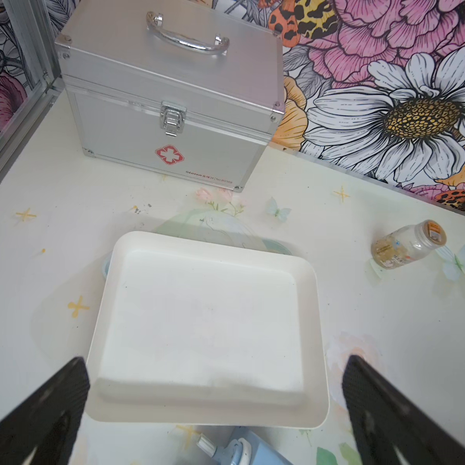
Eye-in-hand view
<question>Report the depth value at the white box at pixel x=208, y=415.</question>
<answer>about 293 millimetres</answer>
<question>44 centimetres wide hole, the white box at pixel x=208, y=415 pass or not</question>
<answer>yes</answer>
